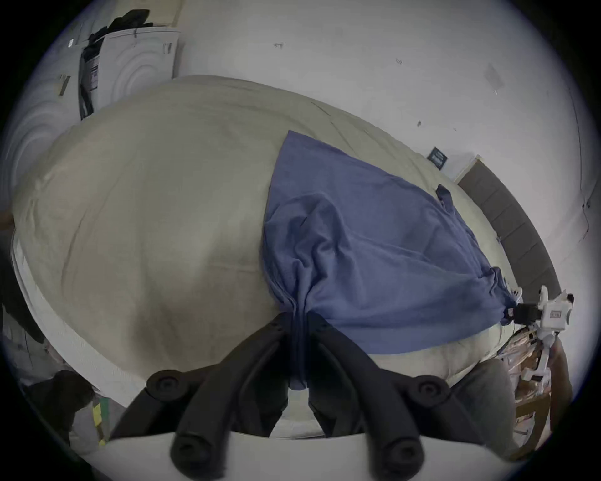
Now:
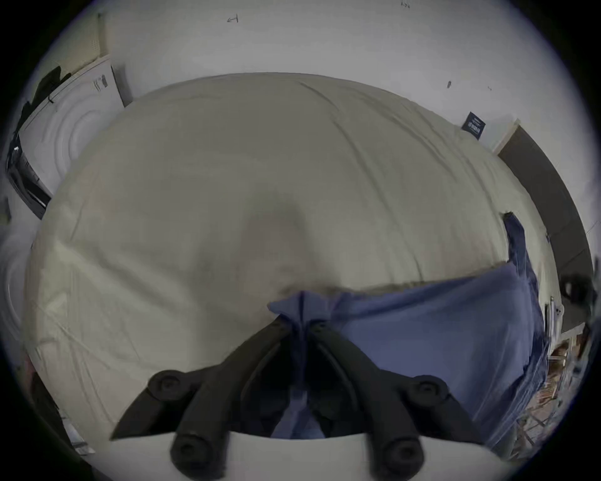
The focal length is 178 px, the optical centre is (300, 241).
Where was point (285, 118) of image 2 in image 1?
[305, 113]
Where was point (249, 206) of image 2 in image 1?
[294, 126]
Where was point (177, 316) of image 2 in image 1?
[263, 136]
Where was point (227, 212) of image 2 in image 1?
[285, 125]
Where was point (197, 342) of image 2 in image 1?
[272, 143]
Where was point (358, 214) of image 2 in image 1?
[336, 142]
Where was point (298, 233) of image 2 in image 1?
[313, 137]
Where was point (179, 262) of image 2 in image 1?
[265, 127]
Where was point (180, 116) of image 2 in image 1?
[243, 94]
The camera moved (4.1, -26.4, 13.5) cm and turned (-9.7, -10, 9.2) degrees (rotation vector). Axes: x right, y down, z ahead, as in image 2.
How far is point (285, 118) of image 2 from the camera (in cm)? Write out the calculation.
Same point in image 1: (305, 113)
Lens distortion: too large to triangulate
Depth ≈ 23.2 cm
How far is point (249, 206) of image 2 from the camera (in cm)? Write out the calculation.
Same point in image 1: (294, 126)
Lens distortion: too large to triangulate
Depth ≈ 15.0 cm
